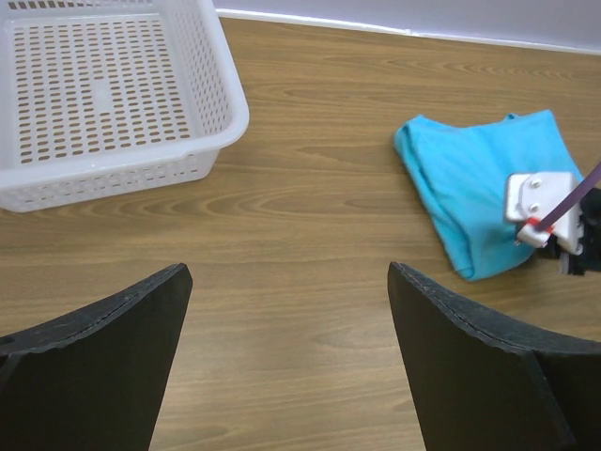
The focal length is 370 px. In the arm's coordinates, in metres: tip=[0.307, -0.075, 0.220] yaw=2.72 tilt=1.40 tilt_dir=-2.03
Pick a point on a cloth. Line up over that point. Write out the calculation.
Cloth: at (460, 168)
Going straight down, the gripper lands at: (259, 360)
Error right in the picture ≈ 0.227 m
Error up in the picture ≈ 0.217 m
Picture right, in the arm's axes = (cos(yaw), sin(yaw)) = (cos(2.72), sin(2.72)) = (-0.912, 0.409)
Picture up, in the arm's axes = (-sin(yaw), cos(yaw)) = (-0.409, -0.912)
Move = error right × picture right + error up × picture up = 0.227 × (-0.912, 0.409) + 0.217 × (-0.409, -0.912) = (-0.296, -0.105) m
Target = tip + move = (0.307, -0.075) + (-0.296, -0.105) = (0.011, -0.180) m
Length of the move = √((-0.296)² + (-0.105)²) = 0.314 m
Lined up before the move (within 0.02 m)? 0.314 ≥ 0.02, so no
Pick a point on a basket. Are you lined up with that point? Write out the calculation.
Basket: at (122, 93)
Going straight down, the gripper lands at: (259, 360)
Error right in the picture ≈ -0.174 m
Error up in the picture ≈ 0.288 m
Picture right, in the arm's axes = (cos(yaw), sin(yaw)) = (cos(2.72), sin(2.72)) = (-0.912, 0.409)
Picture up, in the arm's axes = (-sin(yaw), cos(yaw)) = (-0.409, -0.912)
Move = error right × picture right + error up × picture up = -0.174 × (-0.912, 0.409) + 0.288 × (-0.409, -0.912) = (0.041, -0.334) m
Target = tip + move = (0.307, -0.075) + (0.041, -0.334) = (0.348, -0.409) m
Length of the move = √(0.041² + (-0.334)²) = 0.337 m
Lined up (within 0.02 m)? 0.337 ≥ 0.02, so no
